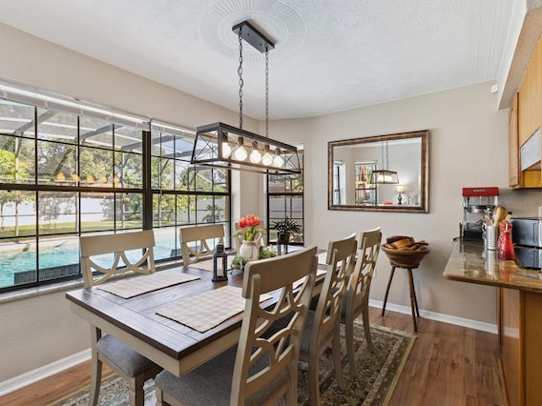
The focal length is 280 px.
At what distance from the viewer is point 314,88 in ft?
9.82

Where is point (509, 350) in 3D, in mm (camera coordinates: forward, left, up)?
(1728, -1443, -893)

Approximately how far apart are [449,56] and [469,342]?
2.52 meters

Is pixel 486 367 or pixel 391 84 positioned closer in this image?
pixel 486 367

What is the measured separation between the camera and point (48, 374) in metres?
2.07

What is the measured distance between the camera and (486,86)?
283cm

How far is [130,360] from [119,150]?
197 cm

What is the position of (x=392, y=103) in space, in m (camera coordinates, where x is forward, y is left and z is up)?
(3.36, -1.44, 1.18)

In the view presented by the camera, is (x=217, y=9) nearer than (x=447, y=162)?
Yes

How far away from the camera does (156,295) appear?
5.10 feet

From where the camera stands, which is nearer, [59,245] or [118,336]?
[118,336]

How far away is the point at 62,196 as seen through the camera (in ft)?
7.53

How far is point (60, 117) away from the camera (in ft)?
7.45

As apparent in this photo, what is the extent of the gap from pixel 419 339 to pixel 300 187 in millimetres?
2269

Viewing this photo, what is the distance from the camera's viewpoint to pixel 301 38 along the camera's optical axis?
2063 mm

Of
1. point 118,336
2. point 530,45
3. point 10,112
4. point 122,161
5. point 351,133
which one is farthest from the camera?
point 351,133

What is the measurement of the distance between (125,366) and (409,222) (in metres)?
3.05

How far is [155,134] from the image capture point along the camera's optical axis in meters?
2.97

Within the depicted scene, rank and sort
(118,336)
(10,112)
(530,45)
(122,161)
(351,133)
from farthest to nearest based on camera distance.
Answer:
(351,133) → (122,161) → (10,112) → (530,45) → (118,336)

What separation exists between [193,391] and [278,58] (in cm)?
235

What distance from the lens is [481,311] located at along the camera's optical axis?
113 inches

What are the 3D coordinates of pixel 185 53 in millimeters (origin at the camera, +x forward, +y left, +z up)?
(2291, 699, 1221)

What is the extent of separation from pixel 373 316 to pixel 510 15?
2859mm
